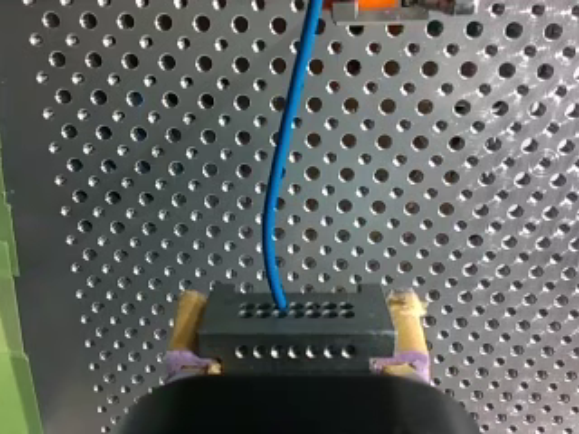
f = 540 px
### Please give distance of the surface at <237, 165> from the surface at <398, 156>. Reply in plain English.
They're about 0.092 m apart.

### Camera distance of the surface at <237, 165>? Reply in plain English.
Estimated at 0.313 m.

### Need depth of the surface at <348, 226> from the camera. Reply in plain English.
I'd estimate 0.328 m.

